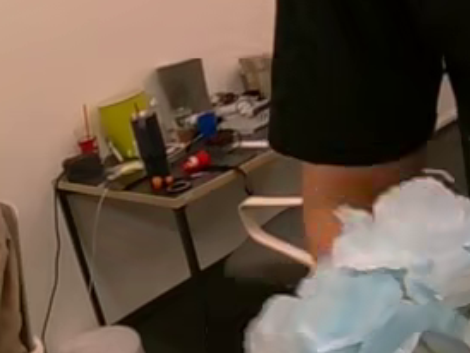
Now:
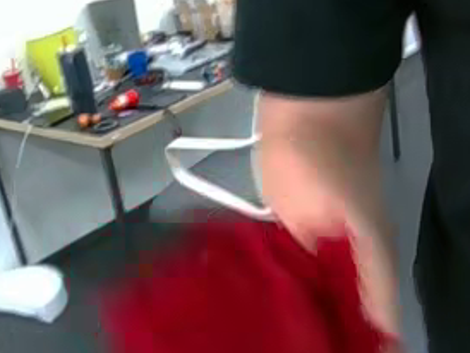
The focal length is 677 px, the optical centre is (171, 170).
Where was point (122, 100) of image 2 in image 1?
[194, 161]
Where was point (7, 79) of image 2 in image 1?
[83, 145]
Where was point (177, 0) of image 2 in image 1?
[243, 61]
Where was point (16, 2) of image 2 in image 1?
[89, 72]
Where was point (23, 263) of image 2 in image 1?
[101, 323]
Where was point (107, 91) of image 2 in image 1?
[178, 153]
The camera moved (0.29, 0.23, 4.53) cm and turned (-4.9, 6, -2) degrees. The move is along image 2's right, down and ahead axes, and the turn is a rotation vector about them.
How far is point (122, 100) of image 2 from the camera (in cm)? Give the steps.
Match in image 1: (194, 161)
Lens distortion: small
Corrected for the turn = (194, 161) rotated by (4.9, -6, 2) degrees = (124, 102)
Parallax in x = 124 − 122 = 2 px, too small to triangulate
Depth ≈ 213.3 cm
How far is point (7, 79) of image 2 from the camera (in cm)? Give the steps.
Match in image 1: (83, 145)
Lens distortion: small
Corrected for the turn = (83, 145) rotated by (4.9, -6, 2) degrees = (11, 81)
Parallax in x = 11 − 7 = 4 px, too small to triangulate
Depth ≈ 247.0 cm
